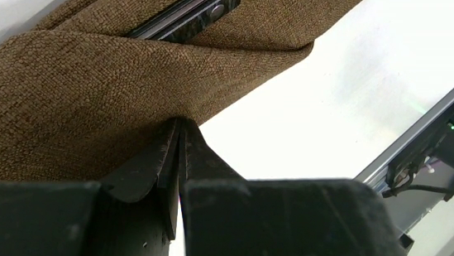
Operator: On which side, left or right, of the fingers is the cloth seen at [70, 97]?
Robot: left
